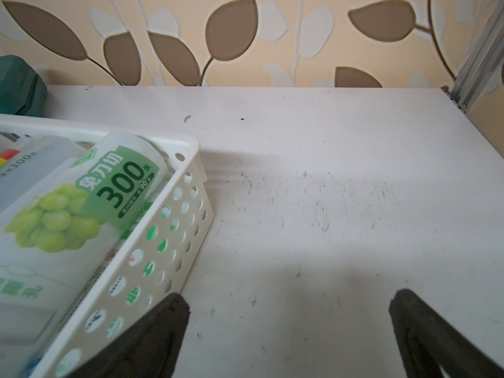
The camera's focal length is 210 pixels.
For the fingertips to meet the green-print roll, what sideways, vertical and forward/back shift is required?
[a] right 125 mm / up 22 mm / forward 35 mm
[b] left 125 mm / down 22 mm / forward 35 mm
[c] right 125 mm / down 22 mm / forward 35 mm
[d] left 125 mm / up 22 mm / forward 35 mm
d
